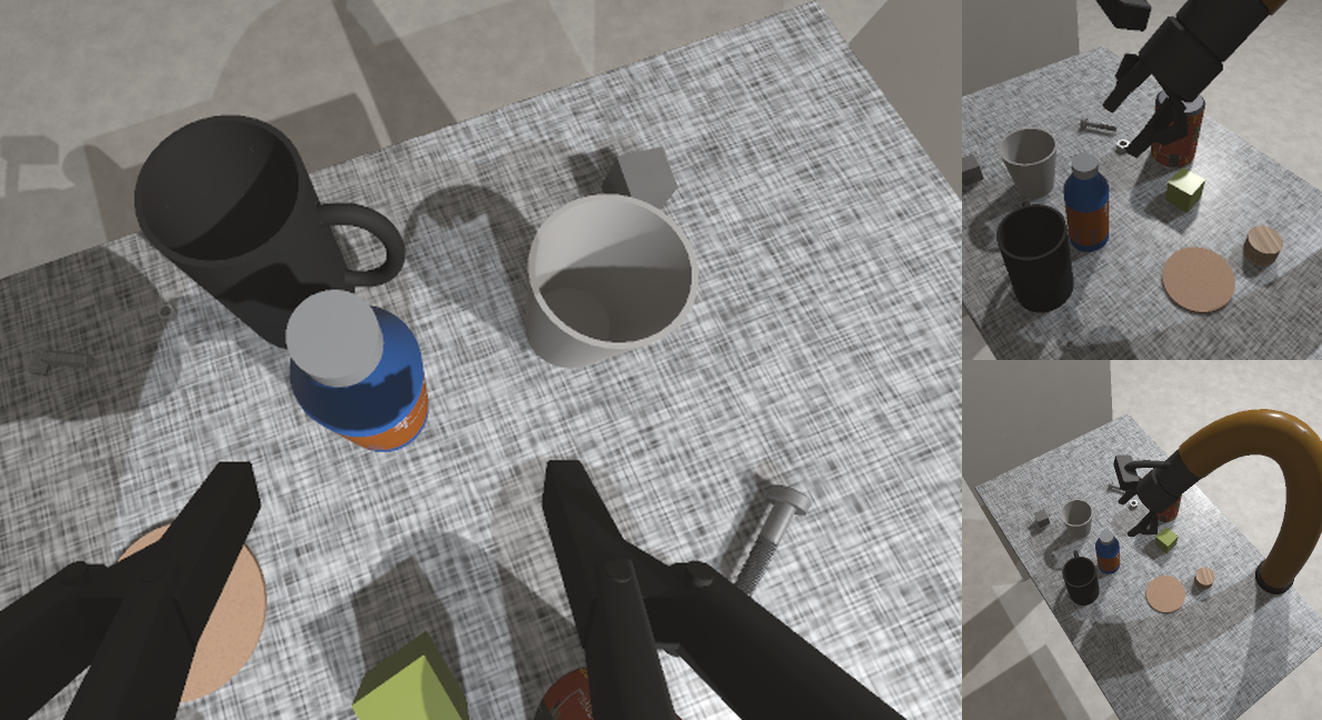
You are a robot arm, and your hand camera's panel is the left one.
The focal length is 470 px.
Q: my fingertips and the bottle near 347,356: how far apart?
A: 0.047 m away.
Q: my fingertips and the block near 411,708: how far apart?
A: 0.152 m away.
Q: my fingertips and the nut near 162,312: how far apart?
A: 0.252 m away.
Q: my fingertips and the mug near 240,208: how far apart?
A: 0.202 m away.
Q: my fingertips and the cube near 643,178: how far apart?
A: 0.260 m away.
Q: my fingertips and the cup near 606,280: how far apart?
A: 0.209 m away.
